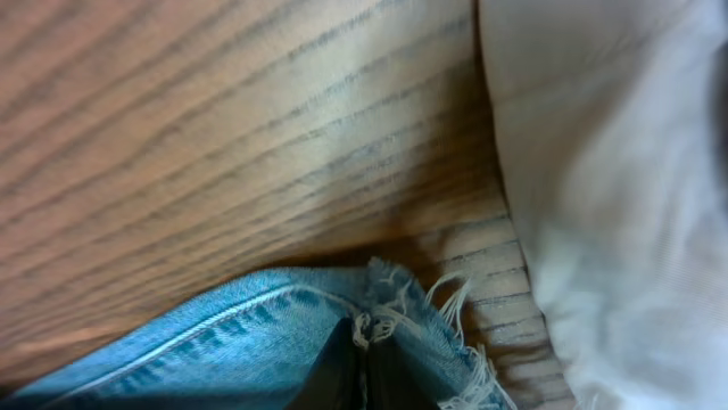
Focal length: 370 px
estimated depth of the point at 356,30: 91 mm
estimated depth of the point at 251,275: 118 mm
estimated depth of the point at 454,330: 114 mm
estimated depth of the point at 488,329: 113 mm
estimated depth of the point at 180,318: 128 mm
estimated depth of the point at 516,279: 107 mm
